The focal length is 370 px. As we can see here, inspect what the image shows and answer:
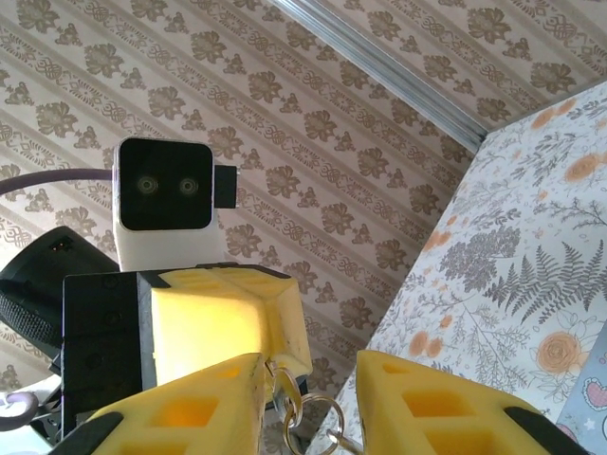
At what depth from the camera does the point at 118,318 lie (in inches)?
5.88

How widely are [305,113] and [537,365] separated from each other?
59.8 cm

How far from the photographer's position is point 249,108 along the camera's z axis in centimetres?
74.2

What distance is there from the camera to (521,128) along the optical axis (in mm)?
629

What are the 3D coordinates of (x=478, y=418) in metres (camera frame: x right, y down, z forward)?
(0.028, 0.032, 0.060)

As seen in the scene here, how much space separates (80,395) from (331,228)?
638mm

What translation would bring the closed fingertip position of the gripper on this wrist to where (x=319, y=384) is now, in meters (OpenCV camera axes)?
(0.025, 0.279, 0.646)

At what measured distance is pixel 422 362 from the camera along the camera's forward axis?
1.621ft

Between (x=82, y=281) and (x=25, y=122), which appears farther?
(x=25, y=122)

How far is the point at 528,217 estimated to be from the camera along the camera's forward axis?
1.558 ft

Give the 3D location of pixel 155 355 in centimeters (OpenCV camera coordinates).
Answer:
(-4.4, 3.8, 10.8)

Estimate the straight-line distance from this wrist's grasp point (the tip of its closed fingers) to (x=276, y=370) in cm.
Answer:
1.3

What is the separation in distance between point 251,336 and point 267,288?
21mm

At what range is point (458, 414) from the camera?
0.068 m

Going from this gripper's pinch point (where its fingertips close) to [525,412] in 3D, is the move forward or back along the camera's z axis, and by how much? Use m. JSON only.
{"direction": "back", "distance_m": 0.032}

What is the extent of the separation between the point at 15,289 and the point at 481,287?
477 mm

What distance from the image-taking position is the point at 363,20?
0.717 m

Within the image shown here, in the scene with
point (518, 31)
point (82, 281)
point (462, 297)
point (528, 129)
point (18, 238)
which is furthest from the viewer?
point (18, 238)

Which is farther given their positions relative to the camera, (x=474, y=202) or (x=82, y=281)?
(x=474, y=202)

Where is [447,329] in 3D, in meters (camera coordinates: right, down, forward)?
(0.188, 0.136, 0.491)

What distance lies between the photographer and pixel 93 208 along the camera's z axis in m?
0.678

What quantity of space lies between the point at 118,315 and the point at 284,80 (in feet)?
2.284

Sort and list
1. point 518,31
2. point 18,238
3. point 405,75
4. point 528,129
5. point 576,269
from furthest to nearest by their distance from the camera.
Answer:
point 405,75 → point 18,238 → point 528,129 → point 518,31 → point 576,269

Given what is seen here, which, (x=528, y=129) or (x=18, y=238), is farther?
(x=18, y=238)

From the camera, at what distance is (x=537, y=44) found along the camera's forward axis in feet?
1.830

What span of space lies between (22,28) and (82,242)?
0.689 metres

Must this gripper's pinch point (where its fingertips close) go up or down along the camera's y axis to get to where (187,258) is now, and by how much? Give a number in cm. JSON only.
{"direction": "up", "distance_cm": 2.1}
